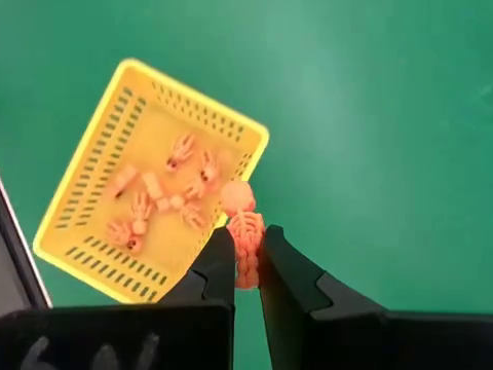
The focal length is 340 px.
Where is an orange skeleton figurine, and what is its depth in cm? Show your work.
Pixel: (182, 148)
Edge pixels: (174, 171), (188, 133)
Size in pixels = sqrt((188 - 174)^2 + (171 - 133)^2) = 40 px
Physical size ≈ 3.2 cm
Distance = focal length * physical size / size in pixels = 340 * 3.2 / 40 = 27.2 cm
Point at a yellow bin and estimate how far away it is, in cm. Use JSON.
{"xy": [152, 109], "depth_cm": 27.1}
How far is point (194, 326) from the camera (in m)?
0.035
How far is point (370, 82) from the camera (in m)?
0.269
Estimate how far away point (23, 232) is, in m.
0.286
